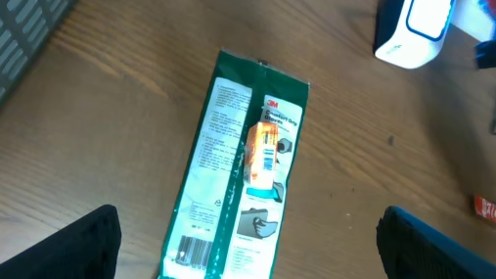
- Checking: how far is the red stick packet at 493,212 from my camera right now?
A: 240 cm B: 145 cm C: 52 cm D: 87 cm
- C
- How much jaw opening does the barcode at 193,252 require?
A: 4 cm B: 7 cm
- A
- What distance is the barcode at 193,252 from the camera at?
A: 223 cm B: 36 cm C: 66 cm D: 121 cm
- B
